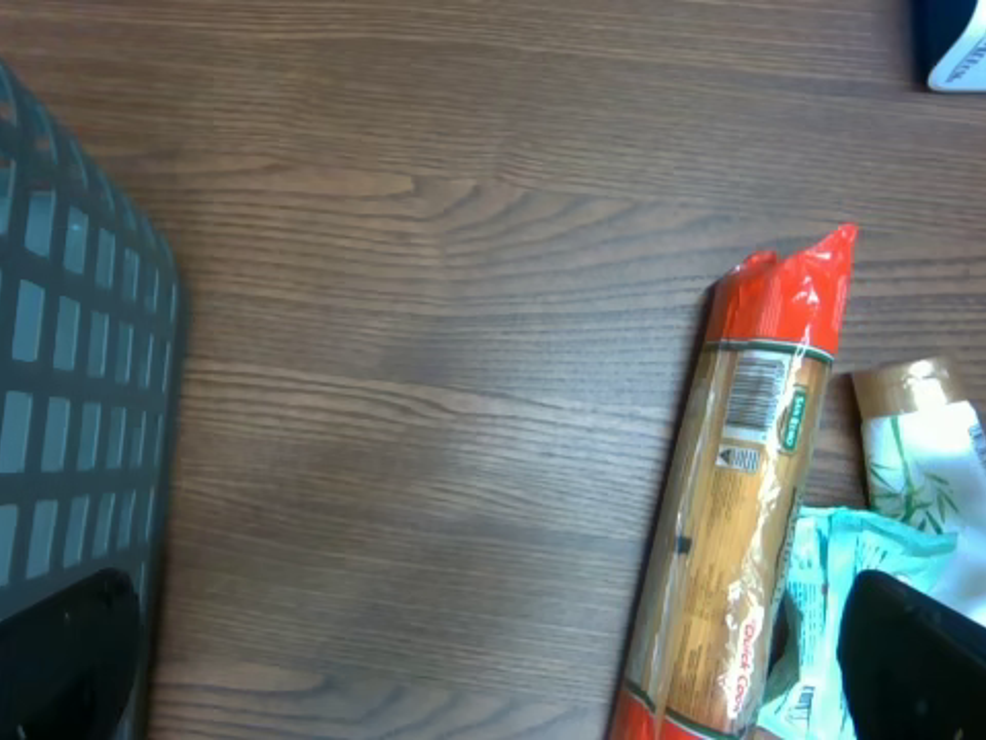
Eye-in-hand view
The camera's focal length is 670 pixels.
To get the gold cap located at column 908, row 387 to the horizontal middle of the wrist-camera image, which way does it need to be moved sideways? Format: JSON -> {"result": "left"}
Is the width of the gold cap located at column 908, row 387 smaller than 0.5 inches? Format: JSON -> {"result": false}
